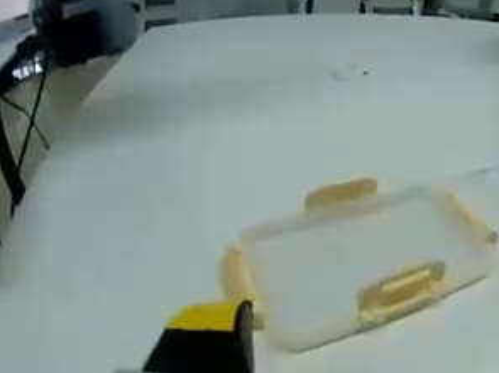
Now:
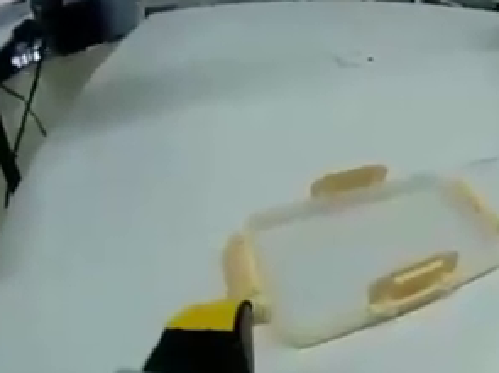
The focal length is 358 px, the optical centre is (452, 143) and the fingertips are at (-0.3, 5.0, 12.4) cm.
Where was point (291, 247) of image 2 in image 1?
[285, 257]
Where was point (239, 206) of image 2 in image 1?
[235, 218]
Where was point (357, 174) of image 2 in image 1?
[348, 187]
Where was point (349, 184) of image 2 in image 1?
[341, 196]
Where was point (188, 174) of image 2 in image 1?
[187, 187]
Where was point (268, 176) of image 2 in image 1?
[263, 189]
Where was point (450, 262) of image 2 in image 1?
[438, 271]
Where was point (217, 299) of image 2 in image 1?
[216, 300]
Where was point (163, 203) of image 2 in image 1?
[162, 215]
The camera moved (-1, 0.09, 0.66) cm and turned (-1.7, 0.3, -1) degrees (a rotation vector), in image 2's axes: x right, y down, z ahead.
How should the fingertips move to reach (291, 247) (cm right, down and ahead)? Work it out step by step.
Match in image 1: (285, 257)
Lens distortion: too large to triangulate
Depth ≈ 22.1 cm
Right of the camera ≈ -11.1 cm
Down from the camera ≈ 7.2 cm
From the fingertips = (right, down, depth) − fingertips = (-11.1, 7.2, 22.1) − (-0.3, 5.0, 12.4) = (-10.8, 2.2, 9.7) cm
Would the fingertips close on that exact spot? no
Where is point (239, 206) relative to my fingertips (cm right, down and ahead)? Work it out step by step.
Match in image 1: (235, 218)
Lens distortion: too large to triangulate
Depth ≈ 24.0 cm
Right of the camera ≈ -16.6 cm
Down from the camera ≈ 4.9 cm
From the fingertips = (right, down, depth) − fingertips = (-16.6, 4.9, 24.0) − (-0.3, 5.0, 12.4) = (-16.3, -0.1, 11.6) cm
Would the fingertips close on that exact spot? no
